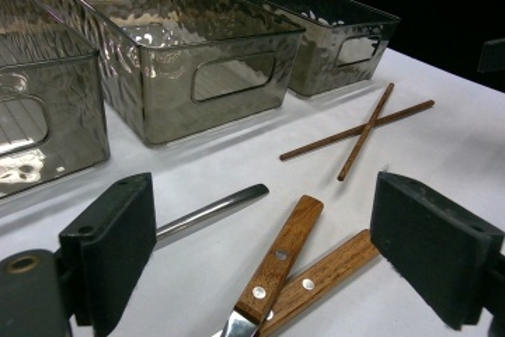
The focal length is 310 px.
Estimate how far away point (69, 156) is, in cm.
18.6
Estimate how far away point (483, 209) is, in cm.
23.6
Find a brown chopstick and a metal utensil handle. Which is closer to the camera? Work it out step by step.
Brown chopstick: pixel (418, 108), depth ≈ 35.6 cm
Metal utensil handle: pixel (267, 281), depth ≈ 14.1 cm
Compare the depths: 14.1 < 35.6
Closer: metal utensil handle
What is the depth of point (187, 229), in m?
0.180
